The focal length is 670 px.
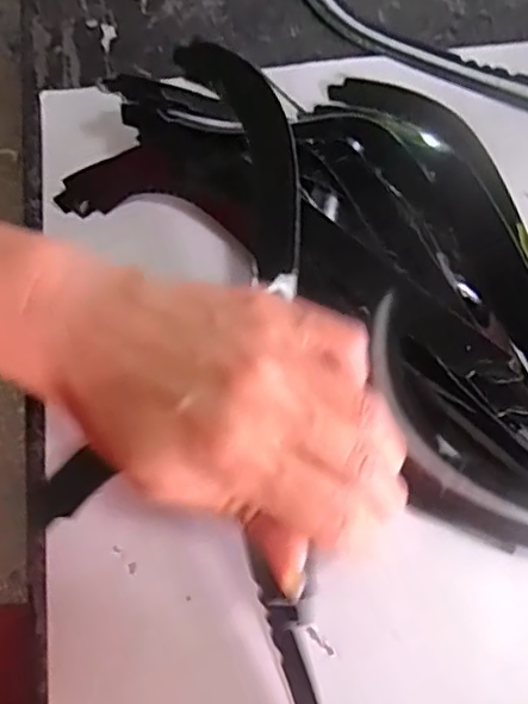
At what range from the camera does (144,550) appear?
259 millimetres

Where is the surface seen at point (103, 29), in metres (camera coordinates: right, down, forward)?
(-0.084, -0.168, 0.360)

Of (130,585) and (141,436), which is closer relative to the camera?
(141,436)

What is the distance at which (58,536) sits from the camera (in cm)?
26.3

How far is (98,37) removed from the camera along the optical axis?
360mm

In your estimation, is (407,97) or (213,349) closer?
(213,349)

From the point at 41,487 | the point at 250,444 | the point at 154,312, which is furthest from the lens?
the point at 41,487

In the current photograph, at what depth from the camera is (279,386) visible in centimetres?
20.7

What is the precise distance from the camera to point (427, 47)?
343 mm

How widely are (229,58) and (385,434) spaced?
169mm

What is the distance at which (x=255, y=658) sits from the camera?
0.242 metres

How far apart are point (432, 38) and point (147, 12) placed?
0.495ft

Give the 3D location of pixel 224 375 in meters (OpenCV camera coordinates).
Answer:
(-0.012, 0.007, 0.204)

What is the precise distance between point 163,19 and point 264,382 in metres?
0.249

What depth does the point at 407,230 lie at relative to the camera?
283 millimetres

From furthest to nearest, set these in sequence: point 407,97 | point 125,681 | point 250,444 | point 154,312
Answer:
point 407,97
point 125,681
point 154,312
point 250,444

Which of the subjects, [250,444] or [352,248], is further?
[352,248]

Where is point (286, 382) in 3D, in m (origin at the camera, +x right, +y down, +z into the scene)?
(0.007, 0.010, 0.209)

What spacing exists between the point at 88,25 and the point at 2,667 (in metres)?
0.344

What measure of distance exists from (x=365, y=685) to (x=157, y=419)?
12.8cm

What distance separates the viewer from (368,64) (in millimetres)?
341

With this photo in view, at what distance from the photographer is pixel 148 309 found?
22.3 centimetres

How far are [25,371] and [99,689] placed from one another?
120mm
